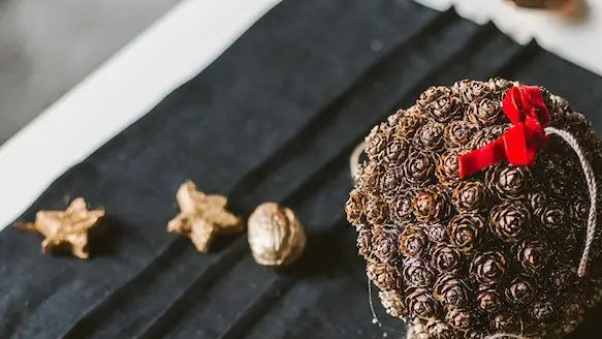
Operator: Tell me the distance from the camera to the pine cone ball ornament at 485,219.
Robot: Looking through the camera, the pine cone ball ornament at 485,219 is about 97.9 centimeters away.
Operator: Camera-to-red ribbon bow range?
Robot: The red ribbon bow is at a depth of 96.8 centimeters.
